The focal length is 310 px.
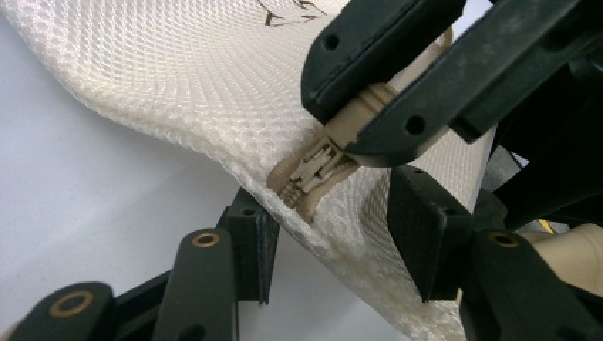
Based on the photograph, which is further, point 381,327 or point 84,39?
point 381,327

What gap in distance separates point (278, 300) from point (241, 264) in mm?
56

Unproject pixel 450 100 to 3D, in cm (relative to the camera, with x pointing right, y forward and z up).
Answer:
(2.4, 4.9, 1.1)

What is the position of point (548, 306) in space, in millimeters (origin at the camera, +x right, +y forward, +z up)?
(37, 46, -21)

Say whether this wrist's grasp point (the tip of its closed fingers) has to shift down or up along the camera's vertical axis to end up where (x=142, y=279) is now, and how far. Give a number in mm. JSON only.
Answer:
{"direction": "down", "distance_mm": 29}

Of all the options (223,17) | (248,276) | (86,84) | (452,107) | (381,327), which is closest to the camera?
(452,107)

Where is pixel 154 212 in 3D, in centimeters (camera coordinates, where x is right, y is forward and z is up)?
(-5.5, 11.5, -1.6)

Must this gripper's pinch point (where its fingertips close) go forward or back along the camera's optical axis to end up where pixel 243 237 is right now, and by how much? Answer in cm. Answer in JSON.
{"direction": "back", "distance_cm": 4.2}

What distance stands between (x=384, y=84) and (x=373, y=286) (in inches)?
2.00

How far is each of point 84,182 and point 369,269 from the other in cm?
10.2

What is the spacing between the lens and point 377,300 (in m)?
0.08

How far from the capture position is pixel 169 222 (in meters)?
0.12

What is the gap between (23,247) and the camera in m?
0.09

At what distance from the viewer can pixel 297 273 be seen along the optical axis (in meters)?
0.13

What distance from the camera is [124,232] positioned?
107 millimetres

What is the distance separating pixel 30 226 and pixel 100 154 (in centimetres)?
3.2

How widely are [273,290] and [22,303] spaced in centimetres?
7.7

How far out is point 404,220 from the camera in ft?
0.26

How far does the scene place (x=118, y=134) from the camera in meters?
0.12

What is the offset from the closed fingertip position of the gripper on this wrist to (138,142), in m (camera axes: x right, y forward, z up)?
(-0.076, 0.011, 0.019)

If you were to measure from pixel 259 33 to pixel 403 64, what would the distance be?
0.418 feet

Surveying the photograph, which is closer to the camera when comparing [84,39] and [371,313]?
[84,39]

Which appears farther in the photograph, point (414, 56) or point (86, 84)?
point (86, 84)

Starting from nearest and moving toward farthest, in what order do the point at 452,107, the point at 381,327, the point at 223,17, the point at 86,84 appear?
the point at 452,107 → the point at 86,84 → the point at 381,327 → the point at 223,17

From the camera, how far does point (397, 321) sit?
0.08 m

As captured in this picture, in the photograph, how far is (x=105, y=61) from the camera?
10.6cm

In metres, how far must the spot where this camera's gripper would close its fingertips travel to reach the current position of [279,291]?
0.04
